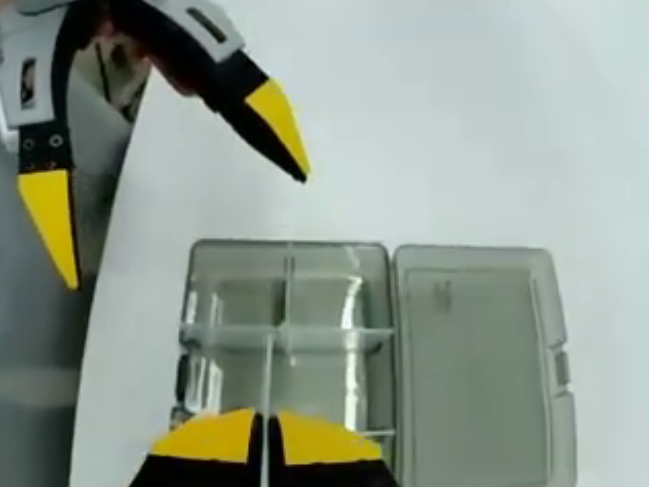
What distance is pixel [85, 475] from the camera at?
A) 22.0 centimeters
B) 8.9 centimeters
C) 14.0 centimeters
A
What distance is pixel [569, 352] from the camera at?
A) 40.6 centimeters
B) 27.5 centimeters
B
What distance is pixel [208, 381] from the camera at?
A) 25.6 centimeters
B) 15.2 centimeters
A
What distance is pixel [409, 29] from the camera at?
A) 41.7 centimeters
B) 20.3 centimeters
A
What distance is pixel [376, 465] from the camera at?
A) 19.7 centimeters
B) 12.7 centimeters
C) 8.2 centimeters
C
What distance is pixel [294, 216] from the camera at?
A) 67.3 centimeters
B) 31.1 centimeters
B
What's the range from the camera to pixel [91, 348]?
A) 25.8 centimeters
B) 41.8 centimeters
A
